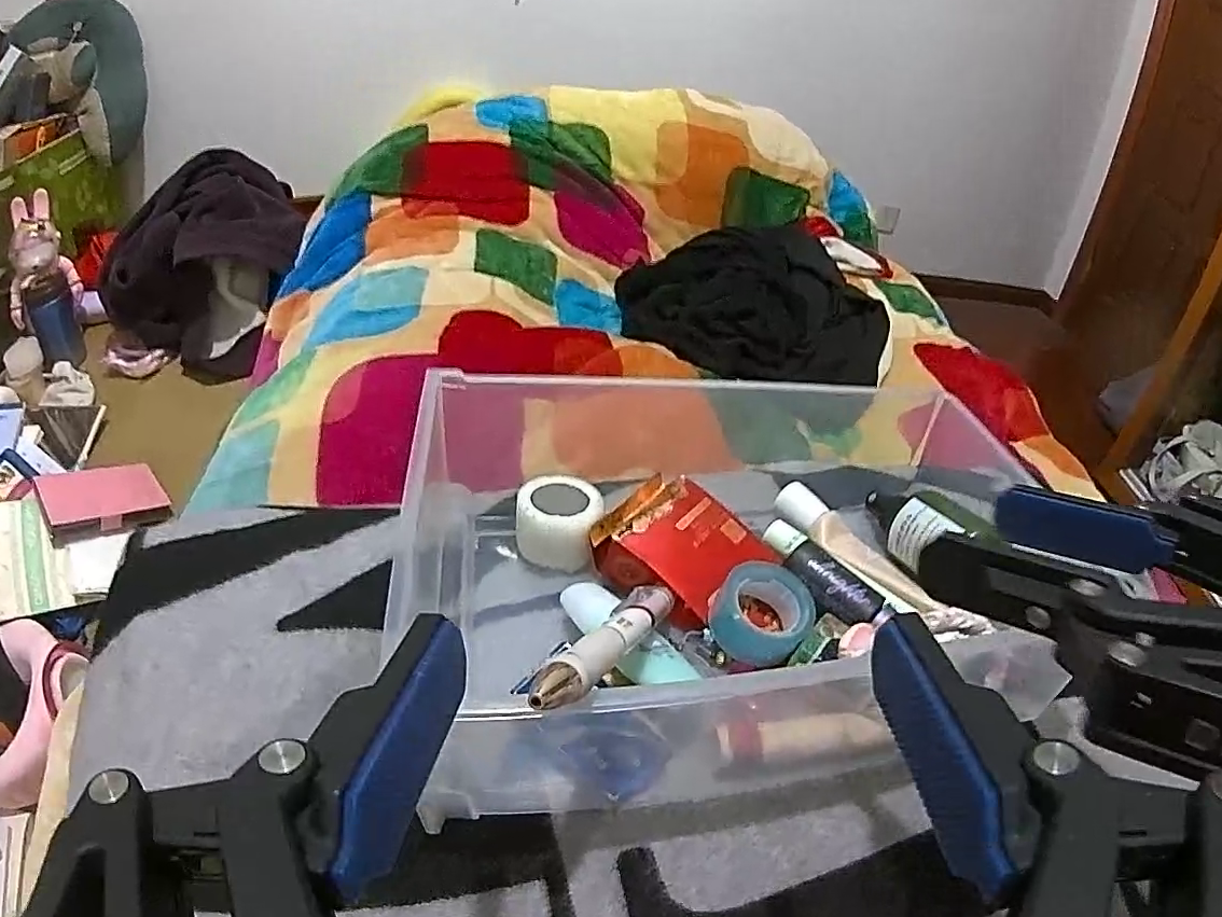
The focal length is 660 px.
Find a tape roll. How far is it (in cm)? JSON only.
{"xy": [559, 511], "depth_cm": 28.0}
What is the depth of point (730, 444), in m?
0.308
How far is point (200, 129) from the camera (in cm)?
123.7
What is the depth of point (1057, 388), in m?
1.828
